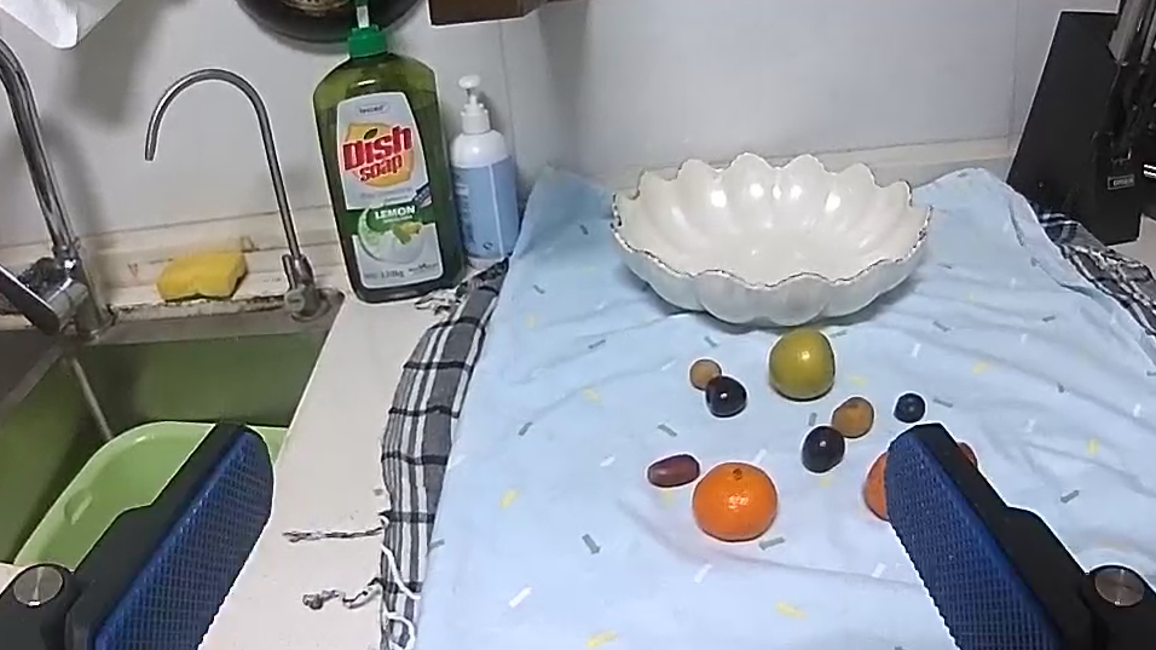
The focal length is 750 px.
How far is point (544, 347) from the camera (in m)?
0.579
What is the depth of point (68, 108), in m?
0.700
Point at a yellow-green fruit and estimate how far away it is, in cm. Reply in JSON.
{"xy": [804, 357], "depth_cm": 47.7}
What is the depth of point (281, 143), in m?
0.739
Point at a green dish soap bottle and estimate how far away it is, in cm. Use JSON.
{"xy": [381, 133], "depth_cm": 62.6}
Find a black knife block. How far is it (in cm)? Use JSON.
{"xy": [1073, 161], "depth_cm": 64.9}
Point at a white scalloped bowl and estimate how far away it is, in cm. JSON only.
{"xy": [798, 242], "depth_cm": 69.9}
